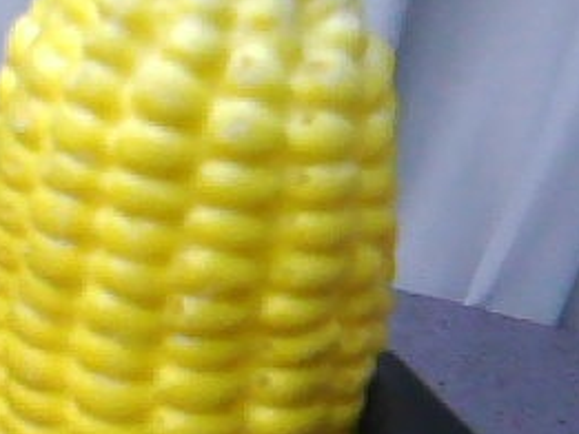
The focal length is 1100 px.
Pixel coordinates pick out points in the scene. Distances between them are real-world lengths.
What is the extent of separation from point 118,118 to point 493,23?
0.68 meters

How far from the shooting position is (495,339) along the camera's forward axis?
82.1cm

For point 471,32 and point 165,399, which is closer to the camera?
point 165,399

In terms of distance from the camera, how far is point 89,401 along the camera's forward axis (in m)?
0.07

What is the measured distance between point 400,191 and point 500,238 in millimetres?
77

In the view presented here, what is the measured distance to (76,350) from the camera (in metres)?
0.07

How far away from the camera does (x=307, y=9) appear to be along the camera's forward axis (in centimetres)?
9.1

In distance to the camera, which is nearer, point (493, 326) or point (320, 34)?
point (320, 34)

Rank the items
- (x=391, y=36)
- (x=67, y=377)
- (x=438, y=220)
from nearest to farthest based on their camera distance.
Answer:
1. (x=67, y=377)
2. (x=391, y=36)
3. (x=438, y=220)

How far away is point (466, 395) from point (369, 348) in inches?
26.94

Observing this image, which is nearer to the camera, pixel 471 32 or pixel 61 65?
pixel 61 65

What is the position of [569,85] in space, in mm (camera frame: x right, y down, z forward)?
(180, -86, 734)

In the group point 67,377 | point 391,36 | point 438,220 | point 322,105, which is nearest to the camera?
point 67,377

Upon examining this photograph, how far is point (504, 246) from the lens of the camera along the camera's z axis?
0.82m

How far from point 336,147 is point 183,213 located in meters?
0.01

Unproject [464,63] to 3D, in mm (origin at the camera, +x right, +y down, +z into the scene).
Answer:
(119, -106, 765)

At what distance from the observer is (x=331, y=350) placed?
0.318 feet

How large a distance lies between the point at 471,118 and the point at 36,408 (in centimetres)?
74.2

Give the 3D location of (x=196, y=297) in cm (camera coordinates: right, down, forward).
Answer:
(-0.7, 0.6, 8.8)

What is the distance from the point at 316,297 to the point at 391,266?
1.3 centimetres

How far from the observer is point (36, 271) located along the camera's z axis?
0.258 ft

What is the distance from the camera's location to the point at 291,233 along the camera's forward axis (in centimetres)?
9.1

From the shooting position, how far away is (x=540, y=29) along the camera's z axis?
732 mm
